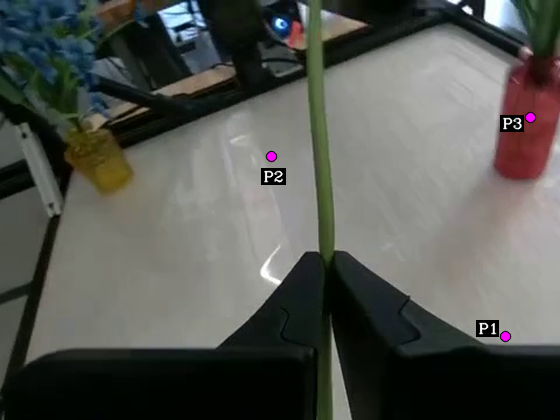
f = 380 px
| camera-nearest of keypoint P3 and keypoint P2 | keypoint P3 |
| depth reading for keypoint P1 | 0.296 metres |
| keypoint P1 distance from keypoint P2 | 0.364 metres |
